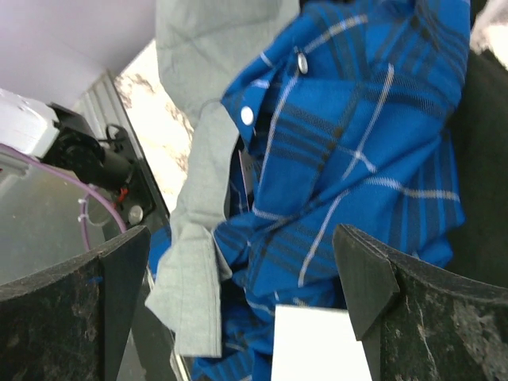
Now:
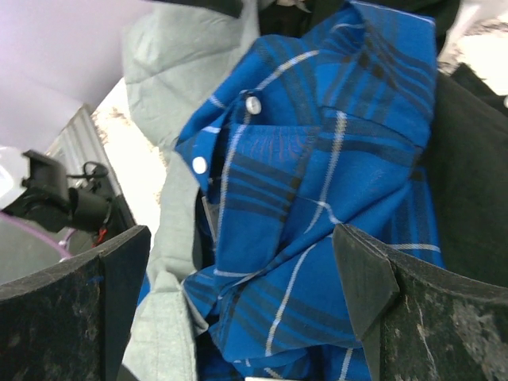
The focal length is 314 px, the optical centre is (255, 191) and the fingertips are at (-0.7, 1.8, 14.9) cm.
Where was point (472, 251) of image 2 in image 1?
[488, 202]
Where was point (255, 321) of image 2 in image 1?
[289, 257]
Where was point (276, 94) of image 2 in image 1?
[322, 57]
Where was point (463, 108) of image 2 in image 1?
[491, 79]
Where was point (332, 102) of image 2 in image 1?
[384, 56]
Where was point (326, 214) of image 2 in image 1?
[362, 163]
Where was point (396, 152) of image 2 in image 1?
[434, 106]
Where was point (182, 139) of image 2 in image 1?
[228, 93]
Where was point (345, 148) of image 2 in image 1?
[389, 100]
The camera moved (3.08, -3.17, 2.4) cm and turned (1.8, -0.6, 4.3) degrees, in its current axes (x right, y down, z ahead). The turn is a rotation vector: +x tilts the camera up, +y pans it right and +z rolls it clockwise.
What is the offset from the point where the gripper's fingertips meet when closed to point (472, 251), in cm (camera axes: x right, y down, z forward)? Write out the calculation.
Same point in image 1: (488, 202)
Lens distortion: small
Without the rotation = (488, 202) rotated by (-1.8, 0.6, -4.3) degrees = (494, 194)
Shift in y = 194 - 251 = -57 px
Pixels from centre = 194 - 191 = 3 px
Depth = (focal length · move down - pixels from centre · move ahead) / shift = (314 · (-3.17) - 3 · 2.4) / (-57) = (-995.38 - 7.2) / (-57) = -1002.58 / (-57) = 17.6 cm
Right of the camera ≈ 12.4 cm
Down from the camera ≈ 3.4 cm
From the fingertips = (right, down, depth) - fingertips = (12.4, 3.4, 17.6) - (-0.7, 1.8, 14.9) = (13.1, 1.6, 2.7) cm
Between the fingers? no
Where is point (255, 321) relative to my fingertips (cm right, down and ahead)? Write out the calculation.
Same point in image 1: (289, 257)
Lens distortion: small
Without the rotation = (289, 257) rotated by (-1.8, 0.6, -4.3) degrees = (298, 265)
Shift in y = 265 - 321 = -56 px
Pixels from centre = 265 - 191 = 74 px
Depth = (focal length · move down - pixels from centre · move ahead) / shift = (314 · (-3.17) - 74 · 2.4) / (-56) = (-995.38 - 177.6) / (-56) = -1172.98 / (-56) = 20.9 cm
Right of the camera = (x - centre x) · depth / focal length = (255 - 255) · 20.9 / 314 = 0.0 cm
Down from the camera = (y - centre y) · depth / focal length = (321 - 191) · 20.9 / 314 = 8.7 cm
From the fingertips = (right, down, depth) - fingertips = (0.0, 8.7, 20.9) - (-0.7, 1.8, 14.9) = (0.7, 6.9, 6.0) cm
Between the fingers? no
